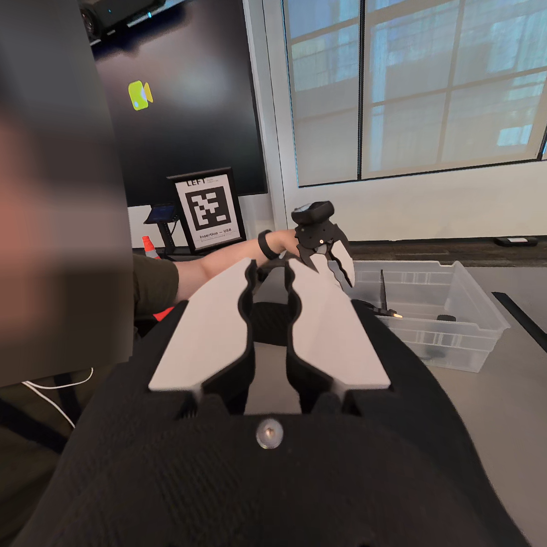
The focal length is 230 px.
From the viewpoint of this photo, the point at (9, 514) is 10.5 inches away.
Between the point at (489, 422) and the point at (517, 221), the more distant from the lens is the point at (517, 221).
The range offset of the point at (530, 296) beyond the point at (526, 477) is 9.9 inches.
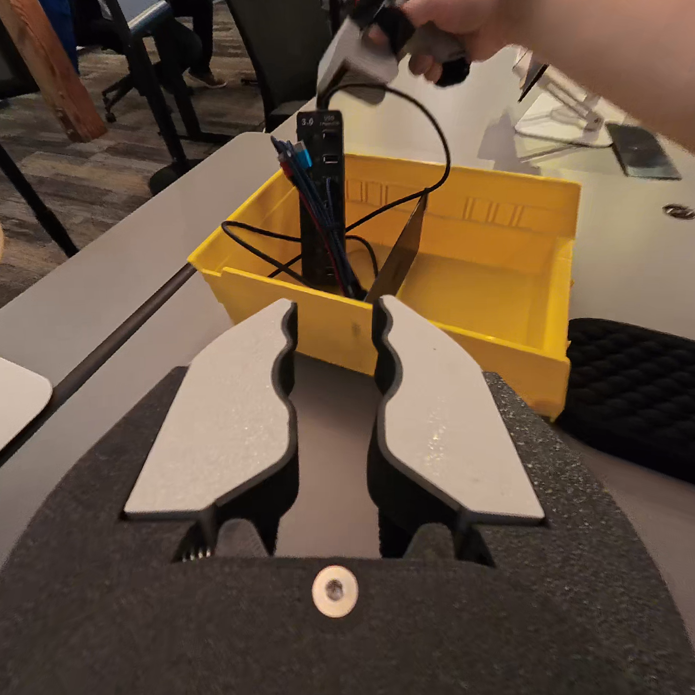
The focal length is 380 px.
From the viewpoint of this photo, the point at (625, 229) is 17.8 inches away.
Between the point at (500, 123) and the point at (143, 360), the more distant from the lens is the point at (500, 123).
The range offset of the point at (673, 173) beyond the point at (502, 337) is 8.6 inches.
